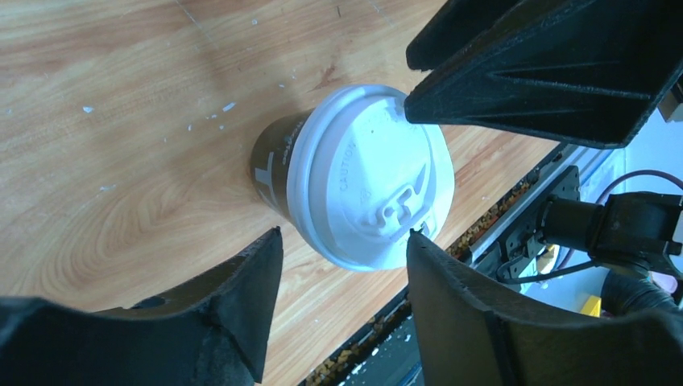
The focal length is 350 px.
Estimate the distance between the fingertips and the white lid at (373, 184).
0.026 m, roughly.

